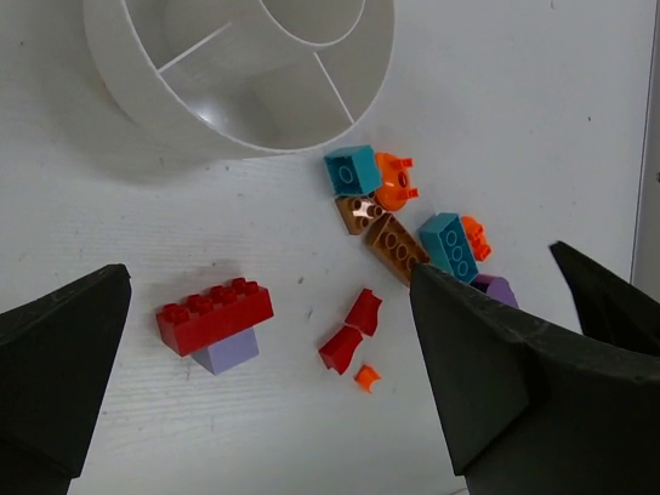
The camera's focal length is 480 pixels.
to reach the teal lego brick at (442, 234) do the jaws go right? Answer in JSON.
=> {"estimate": true}
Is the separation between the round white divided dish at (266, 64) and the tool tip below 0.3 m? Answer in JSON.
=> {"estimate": true}
